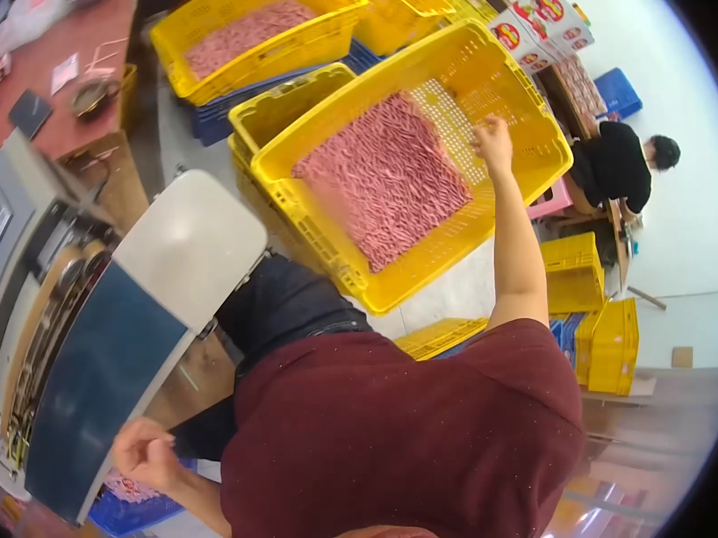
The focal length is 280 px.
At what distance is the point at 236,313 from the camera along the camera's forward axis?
0.455 m

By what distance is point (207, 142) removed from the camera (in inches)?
31.81

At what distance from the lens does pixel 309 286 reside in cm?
47.4

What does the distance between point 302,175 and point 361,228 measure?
205 mm

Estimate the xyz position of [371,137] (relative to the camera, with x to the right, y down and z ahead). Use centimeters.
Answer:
(3.8, -33.8, 65.1)

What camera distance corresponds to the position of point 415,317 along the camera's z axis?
1.230 m

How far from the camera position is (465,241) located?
529 millimetres

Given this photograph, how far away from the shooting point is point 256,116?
0.594 m

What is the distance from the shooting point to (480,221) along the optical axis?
554 mm

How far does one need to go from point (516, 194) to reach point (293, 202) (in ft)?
1.259

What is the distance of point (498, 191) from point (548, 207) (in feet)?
4.813

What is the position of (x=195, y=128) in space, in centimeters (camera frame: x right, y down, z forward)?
(-58.9, -51.9, 78.3)

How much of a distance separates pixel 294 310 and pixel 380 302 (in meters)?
0.205

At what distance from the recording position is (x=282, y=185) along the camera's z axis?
0.477m

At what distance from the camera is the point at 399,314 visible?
1197 mm

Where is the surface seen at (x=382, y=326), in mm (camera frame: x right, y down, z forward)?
(104, 252, 1193)

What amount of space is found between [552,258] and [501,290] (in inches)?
57.07

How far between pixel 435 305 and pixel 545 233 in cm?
178.4
